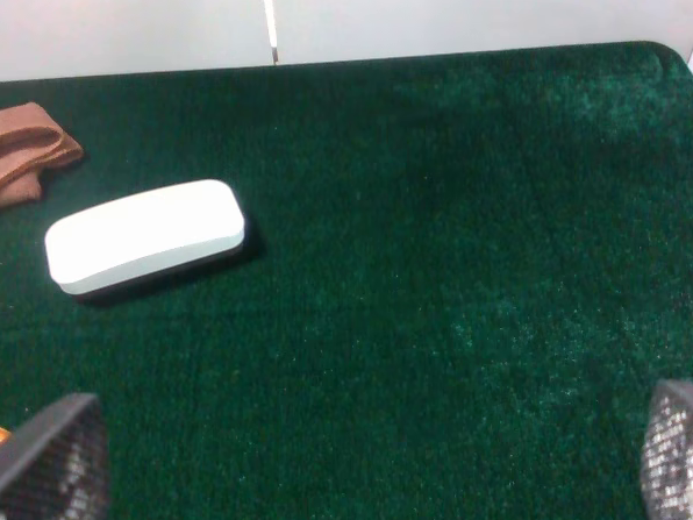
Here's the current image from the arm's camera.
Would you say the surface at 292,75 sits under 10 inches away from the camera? No.
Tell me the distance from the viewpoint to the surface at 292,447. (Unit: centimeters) 40.8 centimeters.
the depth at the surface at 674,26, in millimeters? Around 693 millimeters.
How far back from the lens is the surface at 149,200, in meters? About 0.505 meters from the camera.
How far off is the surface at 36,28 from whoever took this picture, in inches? The camera is 25.8 inches from the surface at 36,28.
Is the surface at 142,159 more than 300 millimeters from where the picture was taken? Yes.
